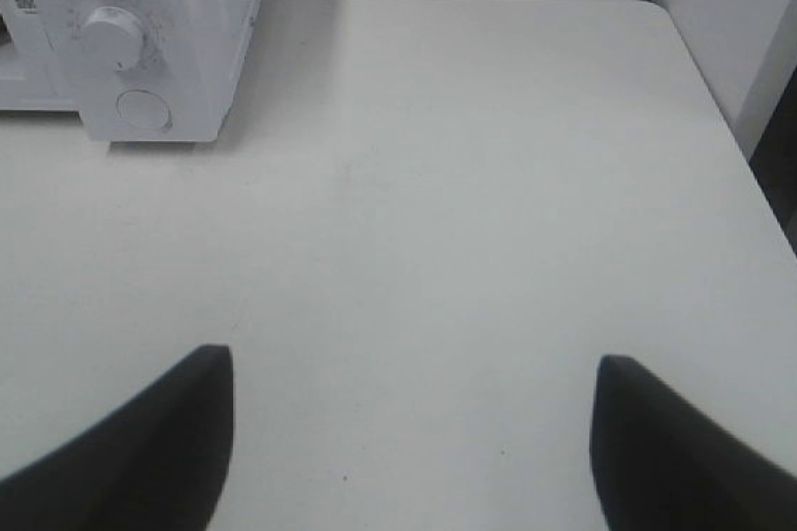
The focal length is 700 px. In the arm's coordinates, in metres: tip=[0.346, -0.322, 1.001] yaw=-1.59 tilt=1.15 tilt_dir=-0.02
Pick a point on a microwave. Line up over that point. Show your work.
Microwave: pixel (115, 9)
Spot straight below the gripper: below the picture
Error right in the picture: about -0.179 m
Error up in the picture: about 0.335 m
Picture right, in the arm's axes = (cos(yaw), sin(yaw)) = (cos(-1.59), sin(-1.59)) = (-0.019, -1.000)
Picture up, in the arm's axes = (-sin(yaw), cos(yaw)) = (1.000, -0.019)
Move = error right * picture right + error up * picture up = -0.179 * (-0.019, -1.000) + 0.335 * (1.000, -0.019) = (0.338, 0.173) m
New position = tip + move = (0.346, -0.322) + (0.338, 0.173) = (0.684, -0.149) m
Length of the move = sqrt(0.338^2 + 0.173^2) = 0.380 m
Lined up to begin with (within 0.02 m)? 0.380 >= 0.02, so no
